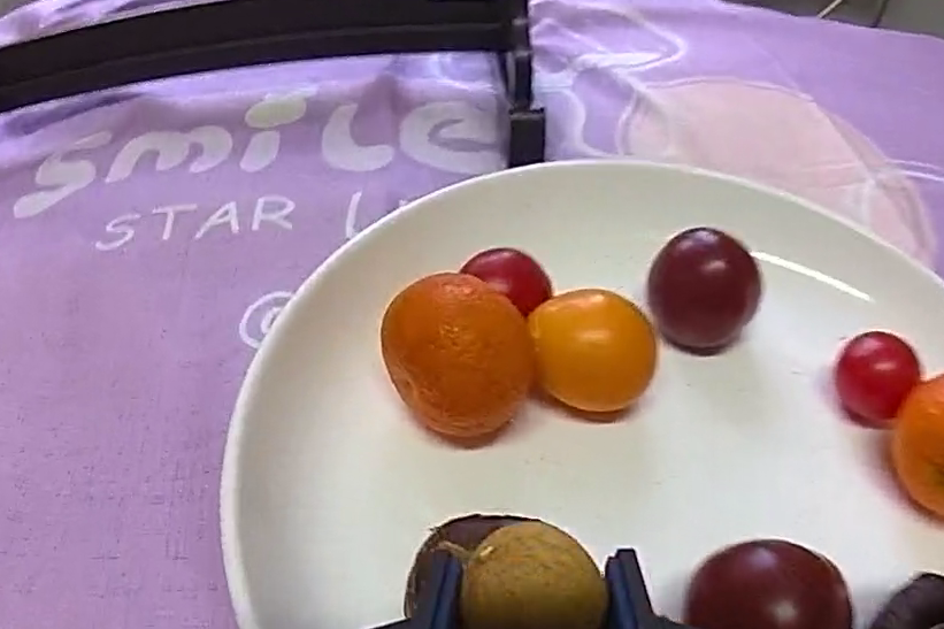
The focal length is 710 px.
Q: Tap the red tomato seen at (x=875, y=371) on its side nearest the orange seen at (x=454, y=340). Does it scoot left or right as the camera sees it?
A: Right
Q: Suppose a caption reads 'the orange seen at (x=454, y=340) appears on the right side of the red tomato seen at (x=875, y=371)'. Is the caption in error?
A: Yes
